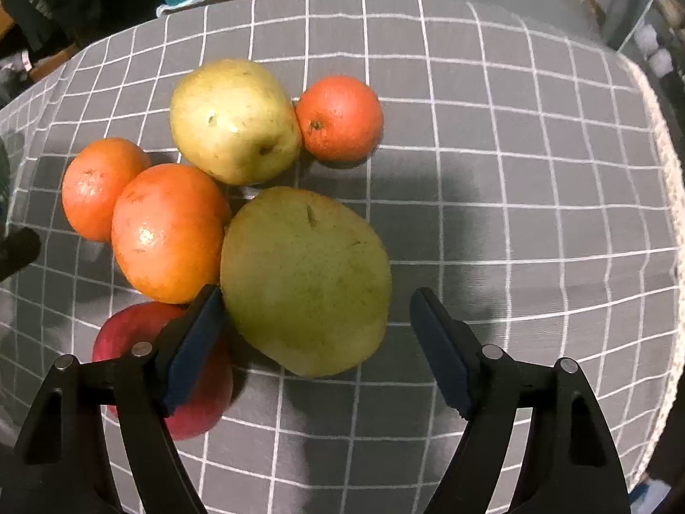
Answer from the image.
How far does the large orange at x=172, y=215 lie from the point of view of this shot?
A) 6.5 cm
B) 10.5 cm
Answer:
B
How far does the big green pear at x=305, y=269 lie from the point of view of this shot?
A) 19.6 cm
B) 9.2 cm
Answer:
B
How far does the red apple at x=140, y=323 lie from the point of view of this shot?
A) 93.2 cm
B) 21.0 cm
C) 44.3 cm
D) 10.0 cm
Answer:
D
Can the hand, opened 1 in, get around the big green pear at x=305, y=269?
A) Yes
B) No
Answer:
B
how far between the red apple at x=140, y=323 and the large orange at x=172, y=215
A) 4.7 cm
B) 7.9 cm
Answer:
A
